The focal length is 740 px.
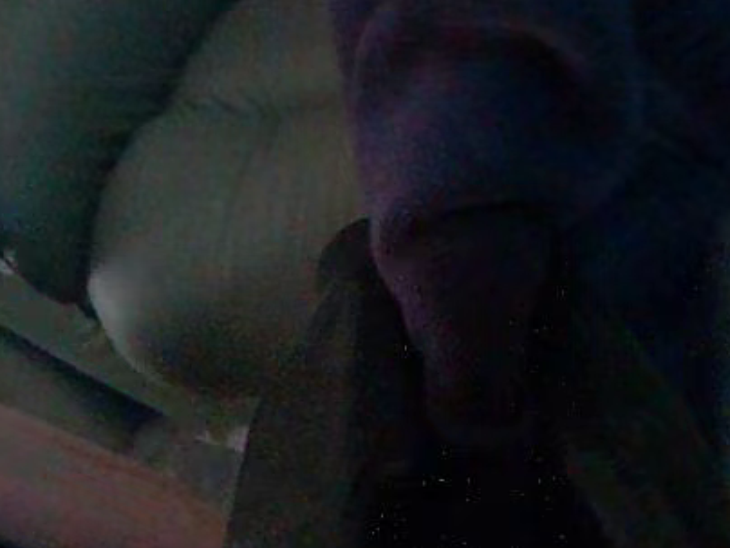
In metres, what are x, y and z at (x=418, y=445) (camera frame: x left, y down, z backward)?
(-0.005, 0.015, -0.063)

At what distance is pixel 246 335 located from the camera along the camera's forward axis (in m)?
0.58

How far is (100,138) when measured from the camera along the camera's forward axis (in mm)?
665

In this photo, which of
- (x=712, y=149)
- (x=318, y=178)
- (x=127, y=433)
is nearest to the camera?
(x=712, y=149)

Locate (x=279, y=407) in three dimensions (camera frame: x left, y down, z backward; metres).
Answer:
(0.008, 0.012, -0.067)

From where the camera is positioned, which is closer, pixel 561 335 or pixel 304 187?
pixel 561 335

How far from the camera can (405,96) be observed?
6.5 cm

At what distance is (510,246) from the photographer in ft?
0.20

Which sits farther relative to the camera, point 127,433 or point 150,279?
point 127,433

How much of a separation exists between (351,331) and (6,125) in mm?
645

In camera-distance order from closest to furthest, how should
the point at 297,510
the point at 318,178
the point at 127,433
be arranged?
1. the point at 297,510
2. the point at 318,178
3. the point at 127,433

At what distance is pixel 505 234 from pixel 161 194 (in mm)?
587

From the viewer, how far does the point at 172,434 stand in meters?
0.96

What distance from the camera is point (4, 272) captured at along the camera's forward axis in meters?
0.61

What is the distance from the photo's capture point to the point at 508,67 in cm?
6.0

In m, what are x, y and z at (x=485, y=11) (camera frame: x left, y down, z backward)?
(-0.010, -0.022, -0.059)

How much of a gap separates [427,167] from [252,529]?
32mm

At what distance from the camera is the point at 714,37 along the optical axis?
8.0 cm

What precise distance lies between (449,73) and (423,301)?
0.02 meters

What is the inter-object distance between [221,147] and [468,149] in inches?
23.24

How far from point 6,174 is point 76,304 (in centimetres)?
12.2

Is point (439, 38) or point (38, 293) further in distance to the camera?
point (38, 293)

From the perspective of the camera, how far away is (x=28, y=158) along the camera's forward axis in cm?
61.5
